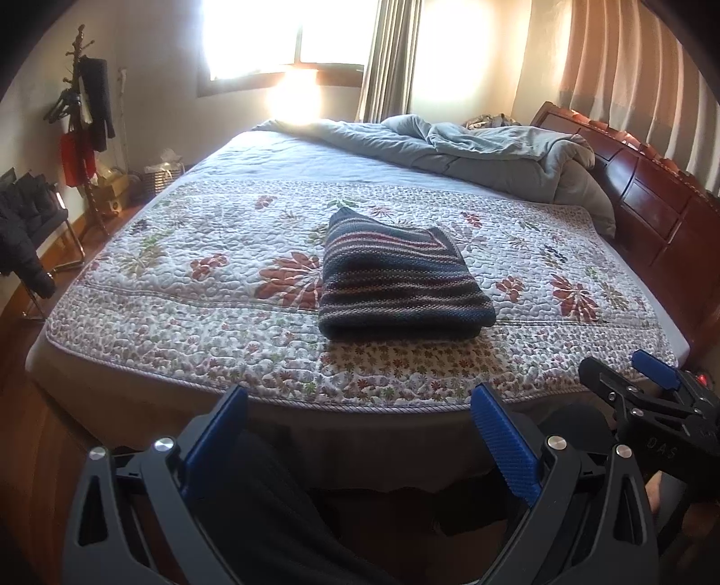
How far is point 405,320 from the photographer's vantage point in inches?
14.41

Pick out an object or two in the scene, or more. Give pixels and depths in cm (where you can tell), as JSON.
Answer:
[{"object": "dark wooden headboard", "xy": [652, 198]}, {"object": "coat rack", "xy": [76, 66]}, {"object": "bright window", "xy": [288, 35]}, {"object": "folded sweater", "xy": [400, 283], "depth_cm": 39.1}, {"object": "quilted bed", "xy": [202, 288], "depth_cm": 43.4}, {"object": "duvet", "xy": [486, 152], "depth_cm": 94.8}]

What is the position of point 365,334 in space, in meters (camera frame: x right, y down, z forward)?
(0.007, 0.038, 0.380)

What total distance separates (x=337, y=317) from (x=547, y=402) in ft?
1.180

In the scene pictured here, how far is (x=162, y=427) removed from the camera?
31.2 cm

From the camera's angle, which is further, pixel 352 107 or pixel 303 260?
pixel 352 107

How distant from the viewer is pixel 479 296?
0.385m

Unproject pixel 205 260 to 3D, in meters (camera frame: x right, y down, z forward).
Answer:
(-0.303, -0.090, 0.479)

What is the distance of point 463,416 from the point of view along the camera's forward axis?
0.348m

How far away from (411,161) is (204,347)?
113.1cm

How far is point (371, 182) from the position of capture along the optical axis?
0.935 metres

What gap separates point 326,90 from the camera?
1682 millimetres

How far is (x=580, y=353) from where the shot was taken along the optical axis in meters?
0.396

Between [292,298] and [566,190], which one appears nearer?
[292,298]

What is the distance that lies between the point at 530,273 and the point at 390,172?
734 mm

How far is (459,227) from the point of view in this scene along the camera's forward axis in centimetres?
69.7

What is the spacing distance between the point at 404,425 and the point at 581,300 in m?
0.528

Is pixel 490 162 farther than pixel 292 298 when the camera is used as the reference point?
Yes
